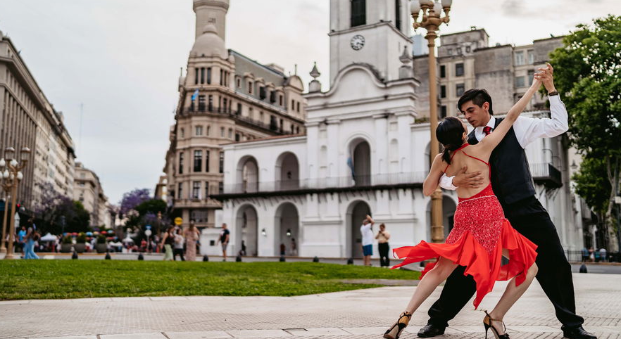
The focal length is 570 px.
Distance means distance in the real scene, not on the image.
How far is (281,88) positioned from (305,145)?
35.8 meters

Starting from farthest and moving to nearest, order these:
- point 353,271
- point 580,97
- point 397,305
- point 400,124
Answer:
point 400,124
point 580,97
point 353,271
point 397,305

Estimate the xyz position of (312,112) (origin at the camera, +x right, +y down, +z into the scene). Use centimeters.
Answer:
(18, -429, 4291)

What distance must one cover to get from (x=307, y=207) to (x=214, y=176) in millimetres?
24985

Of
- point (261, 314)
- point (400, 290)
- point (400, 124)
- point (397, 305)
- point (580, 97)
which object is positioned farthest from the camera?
point (400, 124)

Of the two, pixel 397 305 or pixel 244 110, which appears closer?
pixel 397 305

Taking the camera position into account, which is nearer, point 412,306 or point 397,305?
point 412,306

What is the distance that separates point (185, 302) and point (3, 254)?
33371 millimetres

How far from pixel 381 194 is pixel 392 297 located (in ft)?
103

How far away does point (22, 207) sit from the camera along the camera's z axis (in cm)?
5706

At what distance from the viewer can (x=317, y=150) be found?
1667 inches

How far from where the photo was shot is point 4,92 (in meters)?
57.7

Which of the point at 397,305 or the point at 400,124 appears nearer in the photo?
the point at 397,305

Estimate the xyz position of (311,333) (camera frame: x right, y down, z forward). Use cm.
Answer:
(1, 132, 464)

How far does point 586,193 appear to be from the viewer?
48.2 meters

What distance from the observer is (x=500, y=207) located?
4476 mm

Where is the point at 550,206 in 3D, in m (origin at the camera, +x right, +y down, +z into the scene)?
(15.17, 2.33, 36.22)

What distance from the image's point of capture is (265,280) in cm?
1176

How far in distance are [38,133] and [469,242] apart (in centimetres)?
8455

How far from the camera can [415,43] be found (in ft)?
250

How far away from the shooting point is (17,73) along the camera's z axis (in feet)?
201

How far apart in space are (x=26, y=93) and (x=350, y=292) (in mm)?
70232

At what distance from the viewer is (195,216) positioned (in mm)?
63900
